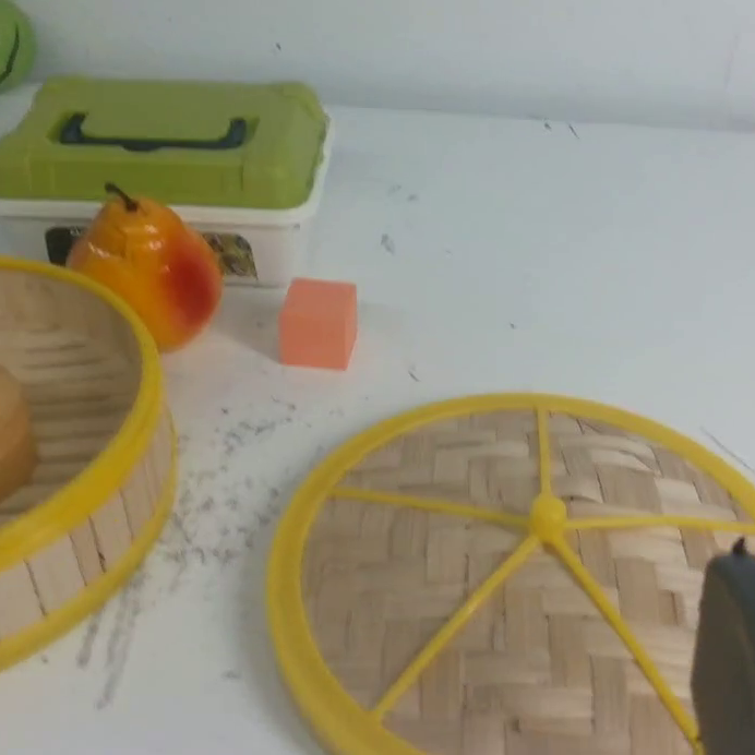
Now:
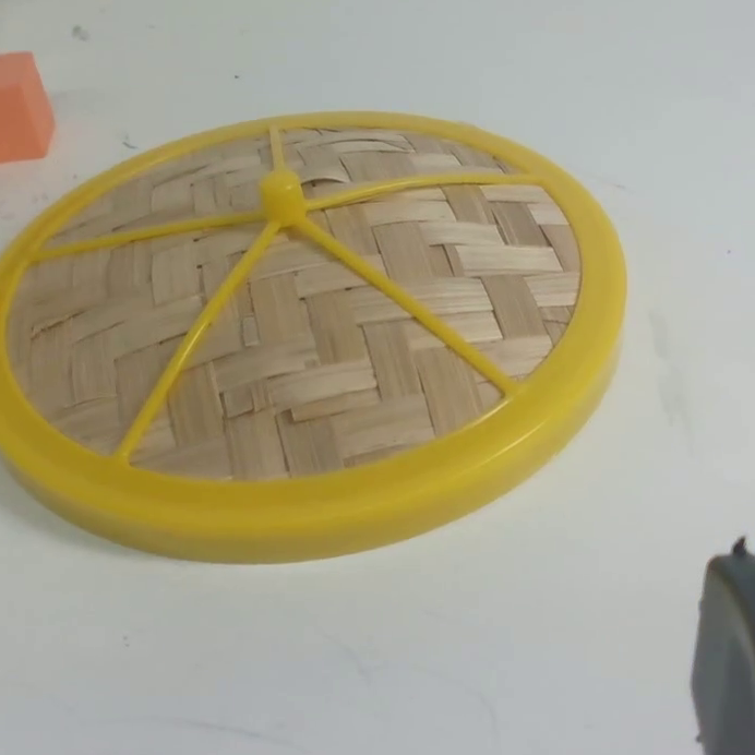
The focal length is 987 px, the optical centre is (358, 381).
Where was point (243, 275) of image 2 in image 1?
[501, 576]
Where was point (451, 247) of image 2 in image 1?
[678, 595]
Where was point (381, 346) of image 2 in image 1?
[603, 680]
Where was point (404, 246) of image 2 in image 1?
[639, 585]
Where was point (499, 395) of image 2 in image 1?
out of view
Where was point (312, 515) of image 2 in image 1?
out of view
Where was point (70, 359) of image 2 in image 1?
[350, 609]
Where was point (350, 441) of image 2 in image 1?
out of view
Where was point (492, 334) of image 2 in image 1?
hidden
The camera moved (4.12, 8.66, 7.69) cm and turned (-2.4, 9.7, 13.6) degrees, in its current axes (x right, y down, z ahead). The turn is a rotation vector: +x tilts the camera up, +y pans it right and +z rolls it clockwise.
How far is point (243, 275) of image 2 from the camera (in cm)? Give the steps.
Same point in image 1: (501, 576)
Lens distortion: small
Without the rotation = (501, 576) rotated by (2.4, -9.7, -13.6) degrees = (370, 513)
Shift in y = 513 − 275 = 238 px
Pixels from centre = 513 − 381 = 132 px
Depth = (focal length × move down − pixels from centre × move ahead) / shift = (987 × 8.66 − 132 × 7.69) / 238 = (8547.42 − 1015.08) / 238 = 7532.34 / 238 = 31.6 cm
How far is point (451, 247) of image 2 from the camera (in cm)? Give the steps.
Same point in image 1: (678, 595)
Lens distortion: small
Without the rotation = (678, 595) rotated by (2.4, -9.7, -13.6) degrees = (535, 486)
Shift in y = 486 − 247 = 239 px
Pixels from centre = 486 − 381 = 105 px
Depth = (focal length × move down − pixels from centre × move ahead) / shift = (987 × 8.66 − 105 × 7.69) / 239 = (8547.42 − 807.45) / 239 = 7739.97 / 239 = 32.4 cm
